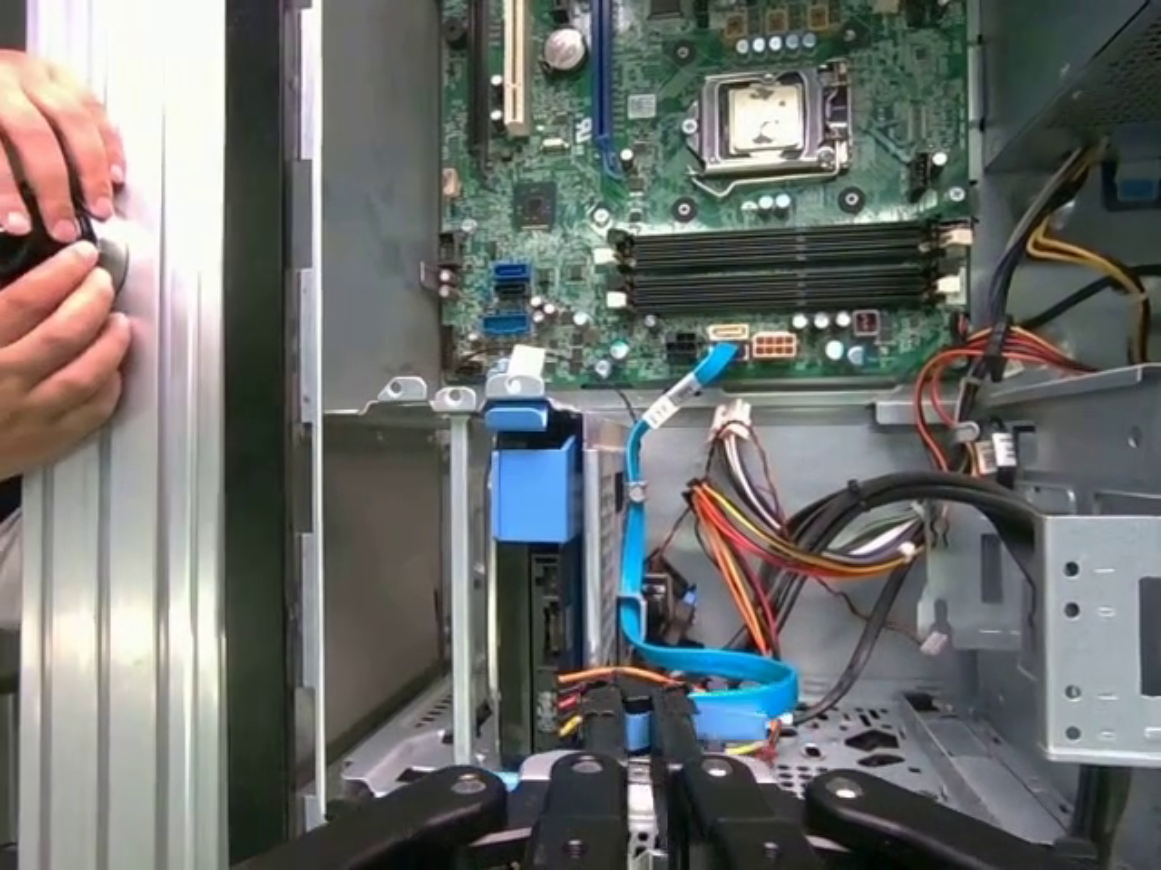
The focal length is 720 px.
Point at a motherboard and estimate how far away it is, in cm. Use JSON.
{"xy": [679, 176], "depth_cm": 34.1}
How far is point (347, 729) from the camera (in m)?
0.250
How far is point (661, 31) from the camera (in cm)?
34.3
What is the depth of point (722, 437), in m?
0.331
